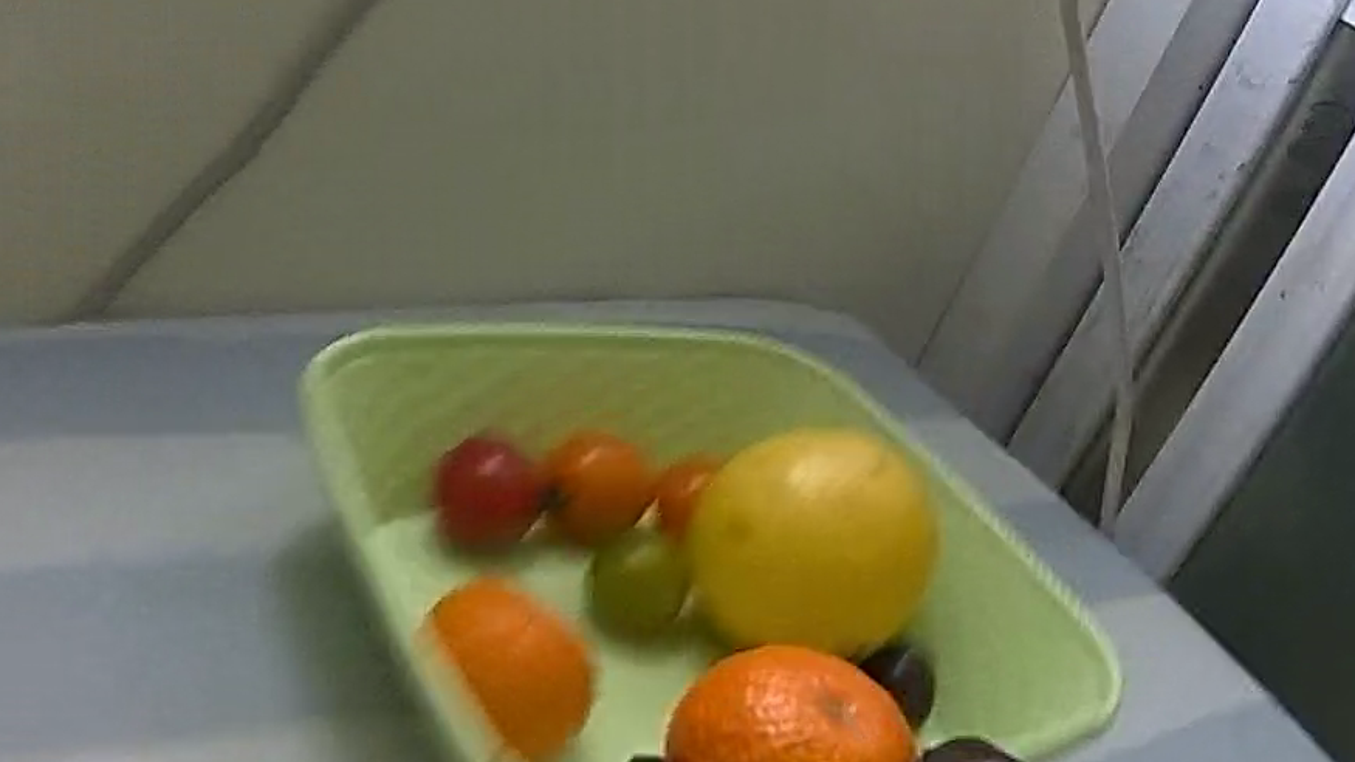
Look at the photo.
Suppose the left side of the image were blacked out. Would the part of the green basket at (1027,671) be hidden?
no
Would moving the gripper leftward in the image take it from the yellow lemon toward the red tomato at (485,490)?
yes
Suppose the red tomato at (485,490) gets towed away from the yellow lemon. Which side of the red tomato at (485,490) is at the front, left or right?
left
